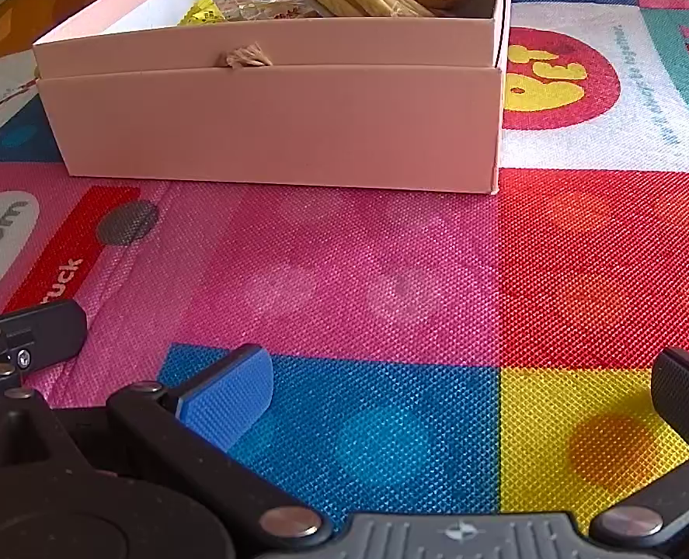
- point <277, 189> depth: 22.8 centimeters
- camera depth of point <544, 240>: 18.9 centimeters
- point <664, 213> depth from viewpoint: 18.9 centimeters
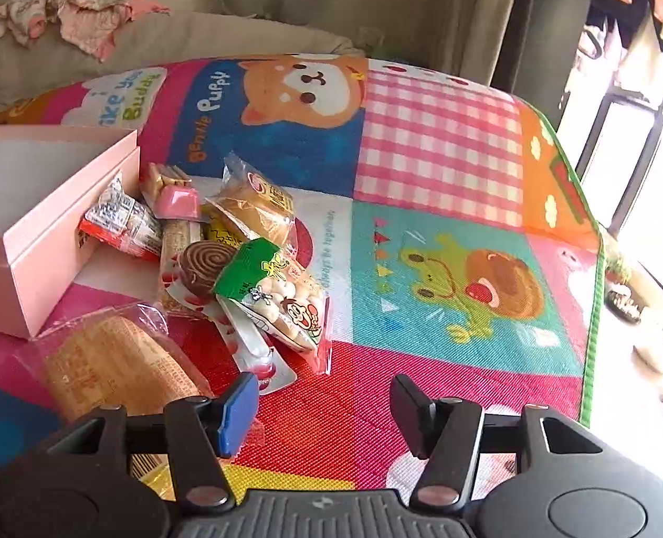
- point <470, 211> depth: 40.9 centimeters
- camera depth of point <620, 290>: 179.9 centimeters
- point <543, 414> depth from viewpoint: 8.0 centimeters
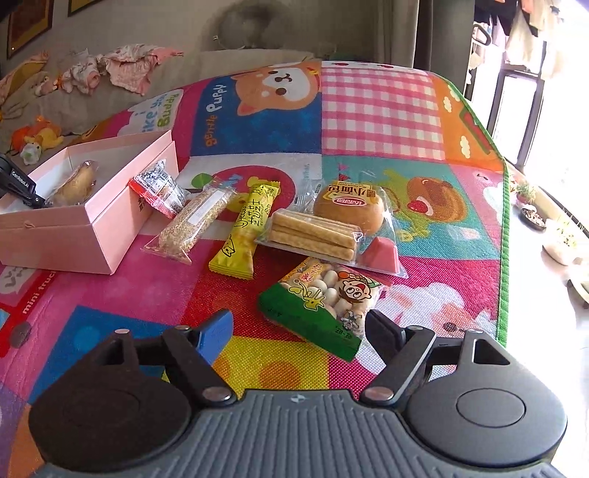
- point <414, 318> depth: 18.6 centimeters
- camera depth of point <446, 188>: 32.9 centimeters
- point <88, 263> depth from viewpoint: 18.5 centimeters
